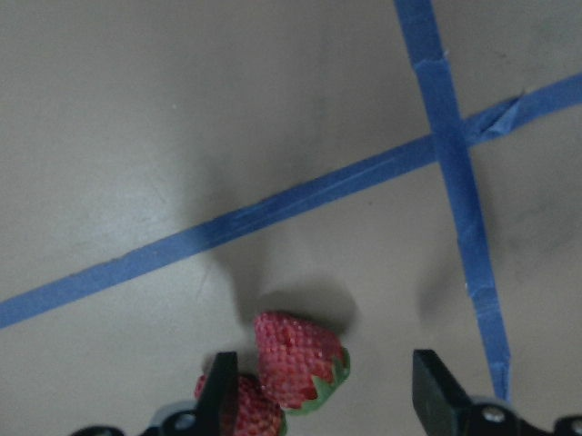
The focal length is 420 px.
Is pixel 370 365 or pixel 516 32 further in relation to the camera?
pixel 370 365

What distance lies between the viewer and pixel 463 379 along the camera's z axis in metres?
0.179

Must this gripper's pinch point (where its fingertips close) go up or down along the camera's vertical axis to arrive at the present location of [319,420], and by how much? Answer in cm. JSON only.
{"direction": "down", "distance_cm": 3.0}

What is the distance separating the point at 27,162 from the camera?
0.132 metres

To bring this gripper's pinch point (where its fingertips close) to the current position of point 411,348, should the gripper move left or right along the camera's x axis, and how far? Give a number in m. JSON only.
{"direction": "right", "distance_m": 0.036}

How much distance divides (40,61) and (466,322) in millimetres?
171

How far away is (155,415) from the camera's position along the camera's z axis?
17.3cm

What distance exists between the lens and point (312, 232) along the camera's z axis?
147 millimetres

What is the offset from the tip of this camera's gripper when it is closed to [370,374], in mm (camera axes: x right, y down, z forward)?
(20, 7, 14)

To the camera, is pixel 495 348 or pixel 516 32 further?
pixel 495 348

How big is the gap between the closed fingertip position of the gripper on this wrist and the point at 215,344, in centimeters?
4.3

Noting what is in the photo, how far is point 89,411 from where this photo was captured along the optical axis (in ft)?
0.574

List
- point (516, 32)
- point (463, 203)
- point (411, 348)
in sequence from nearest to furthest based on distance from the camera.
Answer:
1. point (516, 32)
2. point (463, 203)
3. point (411, 348)

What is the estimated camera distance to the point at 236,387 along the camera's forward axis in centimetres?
15.3

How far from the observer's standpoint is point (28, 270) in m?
0.147

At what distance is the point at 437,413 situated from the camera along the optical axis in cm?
12.8

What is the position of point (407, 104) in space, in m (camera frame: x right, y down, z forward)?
(0.036, -0.036, 0.131)

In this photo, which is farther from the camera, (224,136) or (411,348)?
(411,348)

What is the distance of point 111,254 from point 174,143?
46 mm

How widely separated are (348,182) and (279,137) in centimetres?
2.7

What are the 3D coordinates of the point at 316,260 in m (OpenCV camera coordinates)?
(0.009, 0.015, 0.151)

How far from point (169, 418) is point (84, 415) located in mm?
93

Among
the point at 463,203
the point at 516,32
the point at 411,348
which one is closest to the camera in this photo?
the point at 516,32

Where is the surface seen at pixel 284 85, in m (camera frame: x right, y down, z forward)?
(-0.002, -0.040, 0.126)

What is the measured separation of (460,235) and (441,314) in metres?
0.034

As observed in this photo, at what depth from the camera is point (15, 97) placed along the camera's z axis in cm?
12.4

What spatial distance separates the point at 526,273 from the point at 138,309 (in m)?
0.145
